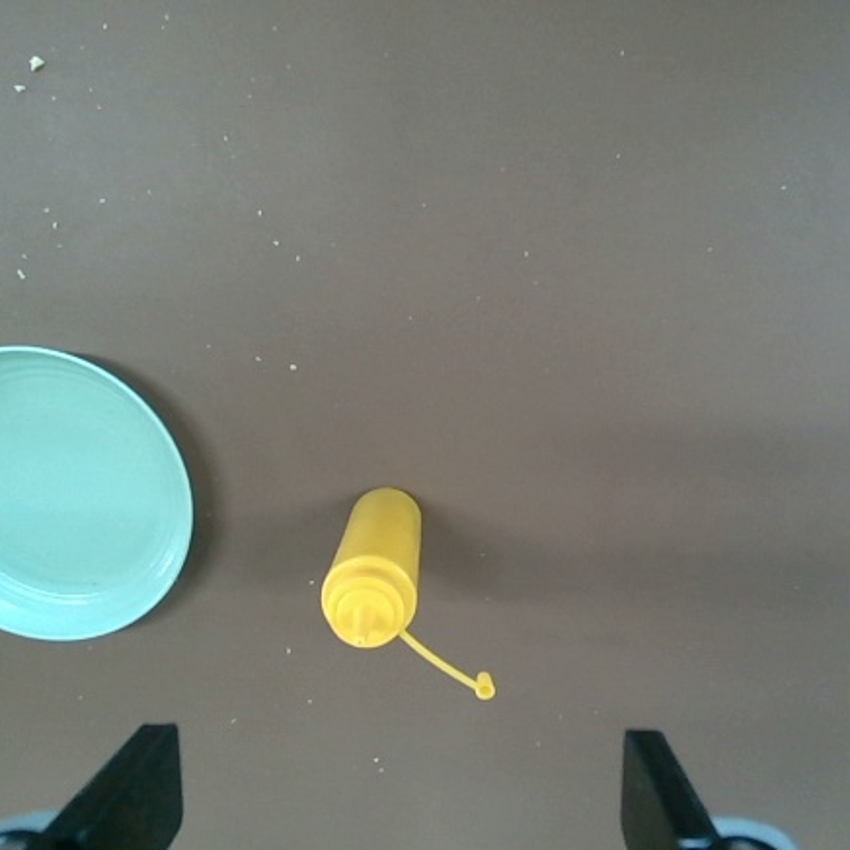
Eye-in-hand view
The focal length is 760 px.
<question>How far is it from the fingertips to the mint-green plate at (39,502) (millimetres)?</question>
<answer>439 millimetres</answer>
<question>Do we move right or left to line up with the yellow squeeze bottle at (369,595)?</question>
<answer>left</answer>
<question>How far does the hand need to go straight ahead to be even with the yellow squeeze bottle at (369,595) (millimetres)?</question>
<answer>202 millimetres</answer>
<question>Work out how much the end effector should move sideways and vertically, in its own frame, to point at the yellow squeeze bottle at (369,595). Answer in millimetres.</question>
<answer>31 millimetres left, 24 millimetres down</answer>
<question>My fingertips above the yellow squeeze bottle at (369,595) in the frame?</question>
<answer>no</answer>
